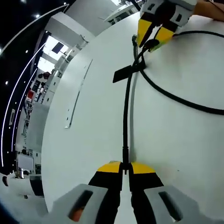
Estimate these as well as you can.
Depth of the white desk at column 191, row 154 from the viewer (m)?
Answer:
Around 0.072 m.
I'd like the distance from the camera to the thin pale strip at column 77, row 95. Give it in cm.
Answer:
The thin pale strip at column 77, row 95 sits about 32.3 cm away.
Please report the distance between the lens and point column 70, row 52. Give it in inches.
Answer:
I'd estimate 90.7 in.
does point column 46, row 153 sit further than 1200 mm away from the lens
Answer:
no
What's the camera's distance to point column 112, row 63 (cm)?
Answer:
24.3 cm, roughly.
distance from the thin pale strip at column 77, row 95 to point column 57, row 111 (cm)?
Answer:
Around 23.4 cm, point to point.
